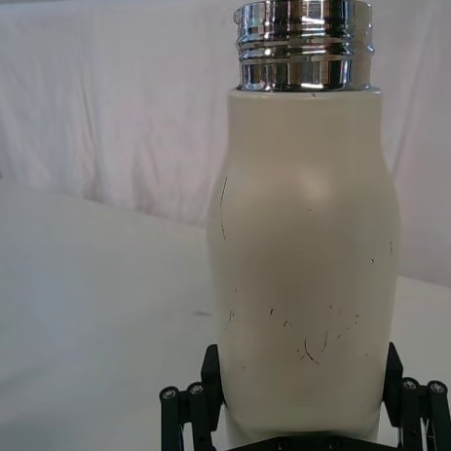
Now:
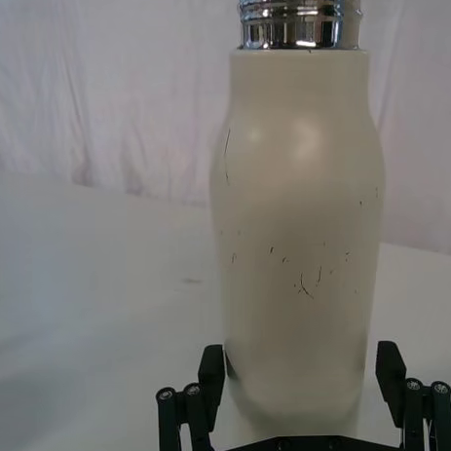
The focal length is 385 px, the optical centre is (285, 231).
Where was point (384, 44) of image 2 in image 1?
[404, 75]
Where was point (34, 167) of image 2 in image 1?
[45, 177]
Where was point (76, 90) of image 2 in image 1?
[90, 104]
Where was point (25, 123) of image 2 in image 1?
[38, 134]
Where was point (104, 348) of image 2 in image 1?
[113, 387]
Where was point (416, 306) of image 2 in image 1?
[432, 349]
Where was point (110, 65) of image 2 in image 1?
[125, 82]
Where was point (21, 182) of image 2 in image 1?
[32, 194]
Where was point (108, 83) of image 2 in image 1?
[122, 99]
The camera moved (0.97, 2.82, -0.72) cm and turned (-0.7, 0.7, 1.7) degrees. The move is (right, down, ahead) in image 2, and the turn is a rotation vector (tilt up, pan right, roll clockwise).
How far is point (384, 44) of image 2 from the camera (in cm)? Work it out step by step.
Same point in image 1: (404, 75)
Lens distortion: small
With the camera's turn undone = (404, 75) rotated by (0.7, -0.7, -1.7) degrees = (395, 67)
Disparity in y = 67 - 44 = 23 px
Pixels from centre = 67 - 231 = -164 px
Depth = (focal length * move down - pixels from centre * move ahead) / disparity = (385 * 2.82 - (-164) * (-0.72)) / 23 = (1085.7 - 118.08) / 23 = 967.62 / 23 = 42.1 cm
